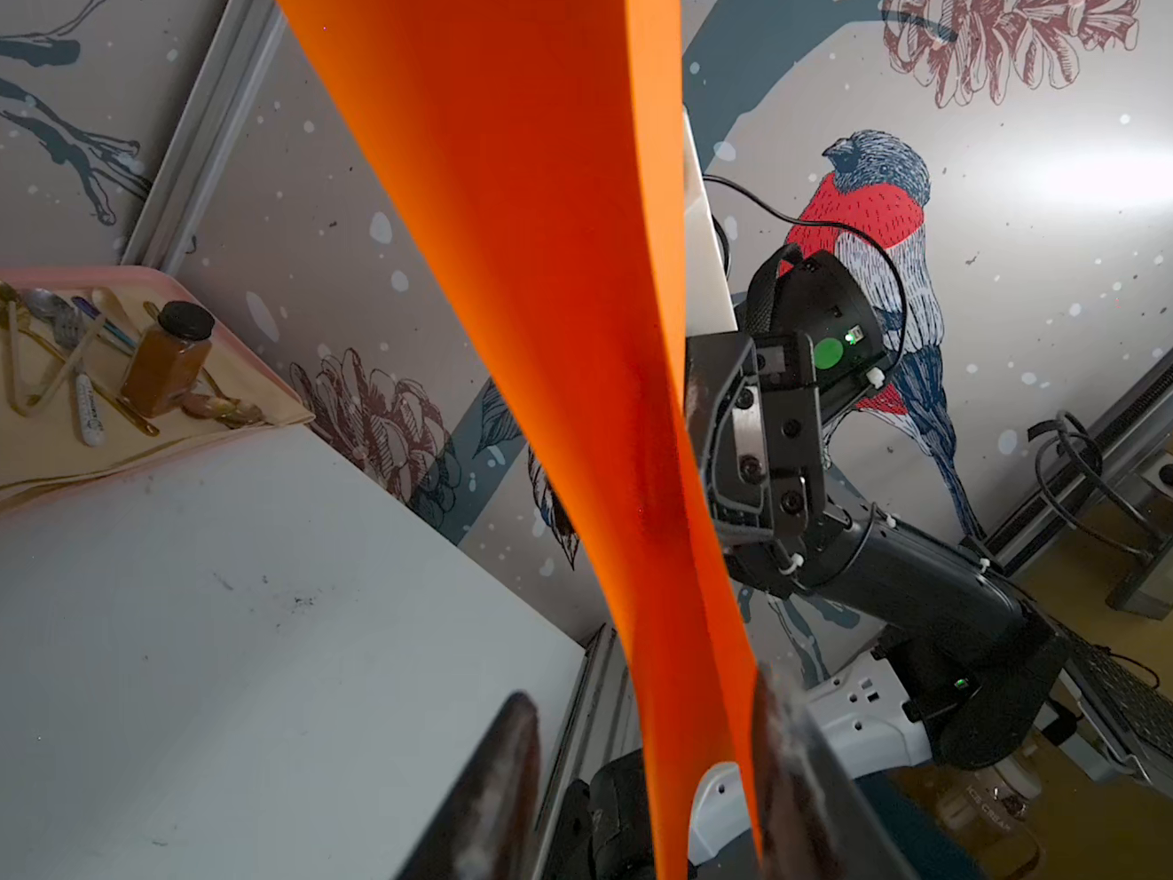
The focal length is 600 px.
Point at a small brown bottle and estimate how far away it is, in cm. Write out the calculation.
Pixel: (174, 347)
Opposite edges: (143, 415), (193, 303)
Size in the image = √((193 − 143)² + (415 − 303)²) = 123 px
Real size ≈ 11.6 cm
Distance = focal length × real size / size in the image = 600 × 11.6 / 123 = 56.6 cm
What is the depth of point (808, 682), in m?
0.794
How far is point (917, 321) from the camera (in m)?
0.667
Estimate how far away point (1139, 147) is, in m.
0.598
